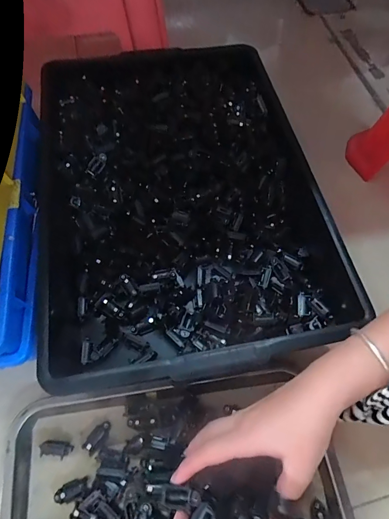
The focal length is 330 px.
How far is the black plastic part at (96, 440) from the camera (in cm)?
37.0
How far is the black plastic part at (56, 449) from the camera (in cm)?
36.8
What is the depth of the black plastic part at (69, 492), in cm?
35.0
